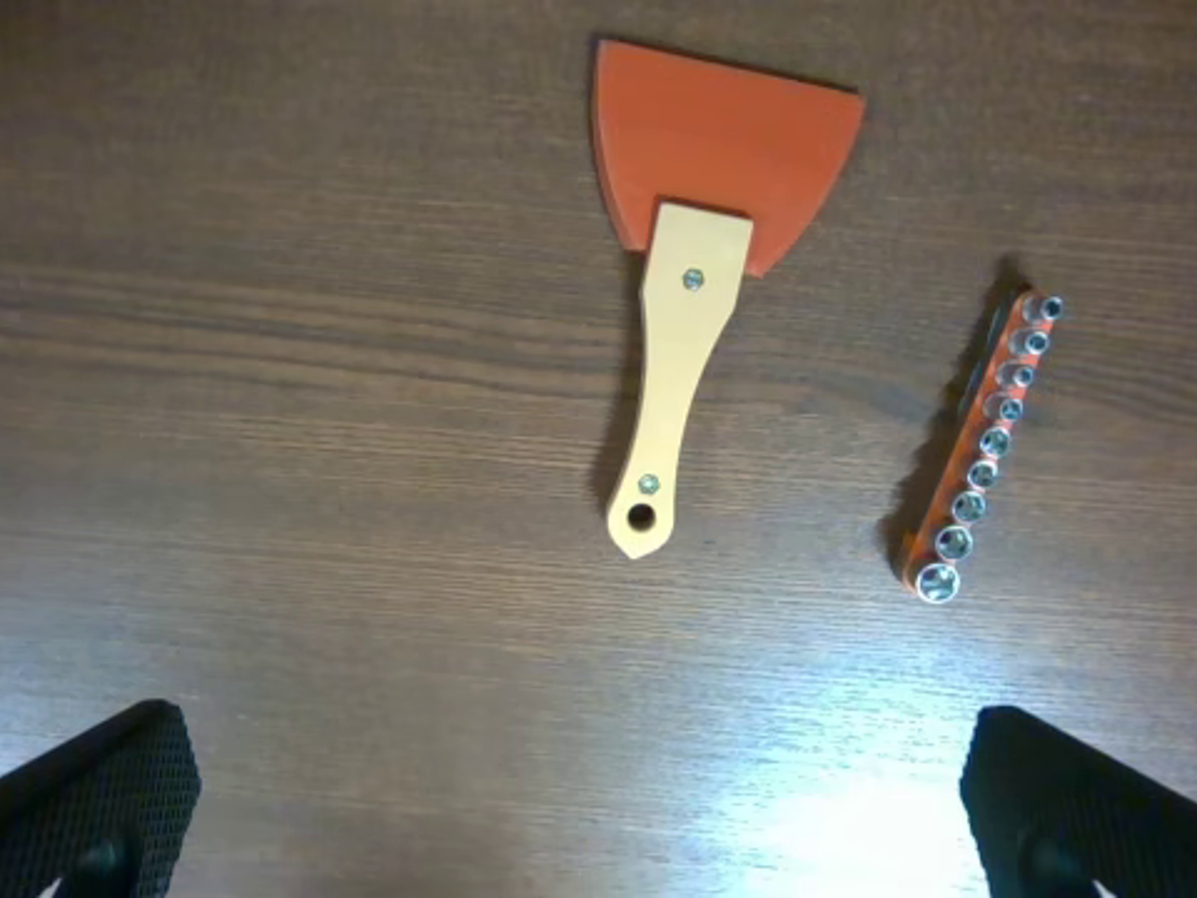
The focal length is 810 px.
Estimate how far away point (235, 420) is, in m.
0.32
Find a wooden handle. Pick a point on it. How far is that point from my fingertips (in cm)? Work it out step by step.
Where the fingertips would meet: at (569, 743), depth ≈ 9.5 cm
Wooden handle: at (704, 238), depth ≈ 28.9 cm
Ahead = object depth - fingertip depth = 28.9 - 9.5 = 19.4 cm
Right of the fingertips ≈ 4.8 cm
Down from the fingertips ≈ -10.9 cm
Distance = sqrt(ahead^2 + right^2 + down^2) = sqrt(19.4^2 + 4.8^2 + (-10.9)^2) = 22.8 cm
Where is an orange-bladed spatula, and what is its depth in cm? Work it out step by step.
Location: (724, 138)
Edges: (627, 551), (733, 68)
Apparent span = sqrt((733 - 627)^2 + (551 - 68)^2) = 494 px
Real span ≈ 18.0 cm
Distance from the camera = focal length * real span / apparent span = 810 * 18.0 / 494 = 29.5 cm
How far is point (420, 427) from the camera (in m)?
0.32
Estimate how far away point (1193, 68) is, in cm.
29.6
